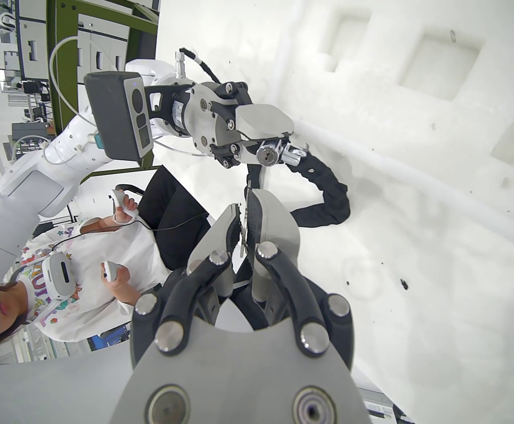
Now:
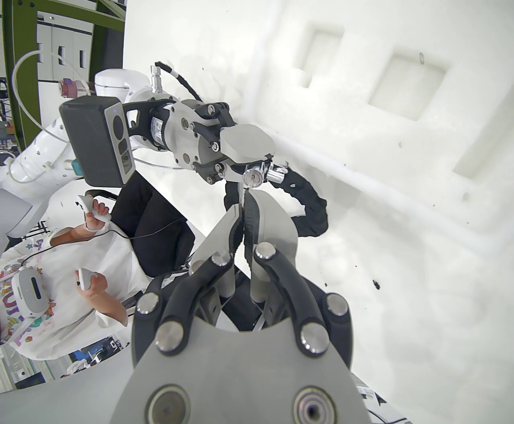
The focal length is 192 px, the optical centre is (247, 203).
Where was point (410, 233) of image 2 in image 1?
[443, 227]
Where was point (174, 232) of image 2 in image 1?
[195, 227]
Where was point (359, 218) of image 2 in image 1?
[387, 210]
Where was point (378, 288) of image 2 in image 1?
[406, 288]
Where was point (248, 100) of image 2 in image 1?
[273, 87]
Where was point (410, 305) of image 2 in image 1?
[441, 308]
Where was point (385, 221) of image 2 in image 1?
[416, 214]
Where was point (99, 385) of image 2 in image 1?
[114, 366]
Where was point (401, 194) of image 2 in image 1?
[434, 180]
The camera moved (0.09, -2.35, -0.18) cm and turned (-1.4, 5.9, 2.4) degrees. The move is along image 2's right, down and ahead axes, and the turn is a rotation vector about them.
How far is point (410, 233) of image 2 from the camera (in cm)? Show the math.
Match in image 1: (443, 227)
Lens distortion: too large to triangulate
Depth by eye ≈ 21.6 cm
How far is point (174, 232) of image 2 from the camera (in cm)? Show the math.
Match in image 1: (195, 227)
Lens distortion: small
With the camera's turn undone = (195, 227) rotated by (1.4, -5.9, -2.4) degrees = (174, 226)
Disparity in y = 226 - 232 = -6 px, too small to triangulate
Depth by eye ≈ 67.7 cm
